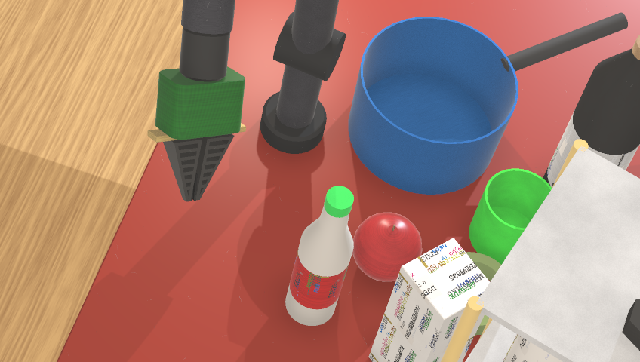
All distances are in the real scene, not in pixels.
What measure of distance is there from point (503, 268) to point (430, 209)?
873mm

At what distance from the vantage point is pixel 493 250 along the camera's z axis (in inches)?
73.74

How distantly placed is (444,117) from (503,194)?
152 mm

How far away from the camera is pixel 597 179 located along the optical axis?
1.11 metres

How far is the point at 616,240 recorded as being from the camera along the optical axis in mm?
1080

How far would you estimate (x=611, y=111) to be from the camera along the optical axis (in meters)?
1.76

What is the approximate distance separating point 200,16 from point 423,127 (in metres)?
0.65

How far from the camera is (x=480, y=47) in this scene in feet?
6.44

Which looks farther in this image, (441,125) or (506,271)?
(441,125)

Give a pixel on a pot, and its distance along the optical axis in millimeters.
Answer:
[442, 99], 2023 millimeters

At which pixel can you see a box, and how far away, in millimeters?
(429, 306), 1610 millimeters

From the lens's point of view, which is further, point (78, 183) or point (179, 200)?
point (78, 183)

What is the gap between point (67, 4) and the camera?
3250 millimetres

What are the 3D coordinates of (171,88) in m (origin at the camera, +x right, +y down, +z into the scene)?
(-0.137, -0.086, 1.415)

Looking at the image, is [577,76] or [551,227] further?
[577,76]

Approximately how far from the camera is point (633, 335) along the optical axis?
1028 mm

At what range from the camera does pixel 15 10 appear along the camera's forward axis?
3222 millimetres

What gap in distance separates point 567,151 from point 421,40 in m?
0.26

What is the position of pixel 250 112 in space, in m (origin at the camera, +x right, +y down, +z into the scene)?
(-0.090, -0.088, 1.970)
